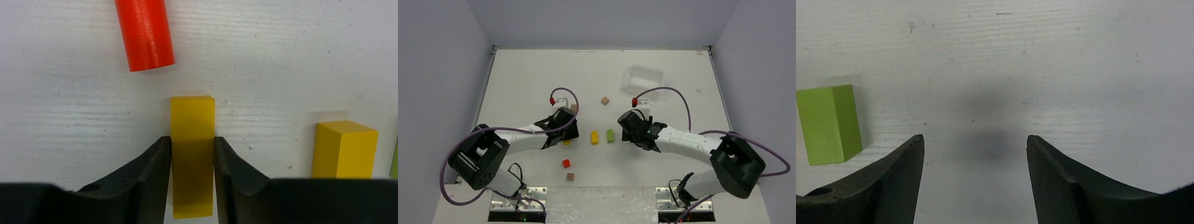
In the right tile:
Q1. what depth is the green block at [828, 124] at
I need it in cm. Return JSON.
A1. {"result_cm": 17}

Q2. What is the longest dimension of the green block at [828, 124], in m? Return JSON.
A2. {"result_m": 0.05}

